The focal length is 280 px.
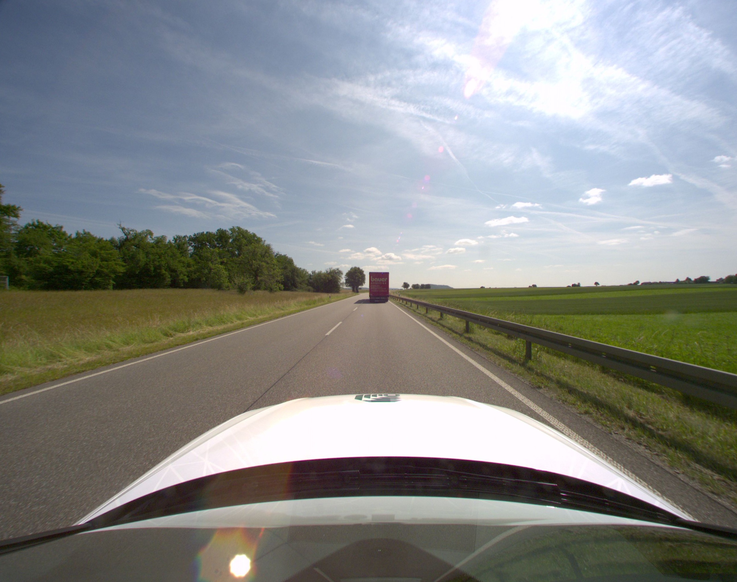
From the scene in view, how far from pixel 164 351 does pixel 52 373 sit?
81.4 inches

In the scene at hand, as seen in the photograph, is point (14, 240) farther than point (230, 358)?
Yes

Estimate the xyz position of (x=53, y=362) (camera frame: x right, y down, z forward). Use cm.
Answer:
(-796, 180, 684)

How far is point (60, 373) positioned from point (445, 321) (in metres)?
11.9

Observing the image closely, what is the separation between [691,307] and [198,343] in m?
53.9

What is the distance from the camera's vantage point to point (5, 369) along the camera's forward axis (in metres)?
5.97

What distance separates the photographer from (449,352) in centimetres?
675

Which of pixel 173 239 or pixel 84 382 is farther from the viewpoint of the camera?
pixel 173 239

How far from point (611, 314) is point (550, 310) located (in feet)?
24.4

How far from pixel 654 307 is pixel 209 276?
85.5 m

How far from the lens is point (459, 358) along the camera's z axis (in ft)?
20.3

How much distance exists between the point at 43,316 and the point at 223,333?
46.5 ft

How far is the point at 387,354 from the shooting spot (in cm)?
655

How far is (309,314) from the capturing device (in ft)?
60.4

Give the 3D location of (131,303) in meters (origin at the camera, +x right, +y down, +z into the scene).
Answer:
(-20.23, 1.20, 23.07)

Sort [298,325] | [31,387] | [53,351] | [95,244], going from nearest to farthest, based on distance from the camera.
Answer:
[31,387], [53,351], [298,325], [95,244]

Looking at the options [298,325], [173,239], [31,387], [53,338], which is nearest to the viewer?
[31,387]

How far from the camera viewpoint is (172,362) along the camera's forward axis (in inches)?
243

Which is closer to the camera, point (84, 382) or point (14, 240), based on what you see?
point (84, 382)

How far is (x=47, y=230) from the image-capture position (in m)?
63.2

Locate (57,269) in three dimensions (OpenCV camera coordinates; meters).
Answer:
(-53.11, -3.24, 46.35)

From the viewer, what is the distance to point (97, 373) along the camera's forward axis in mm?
5445

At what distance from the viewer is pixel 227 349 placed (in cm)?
744
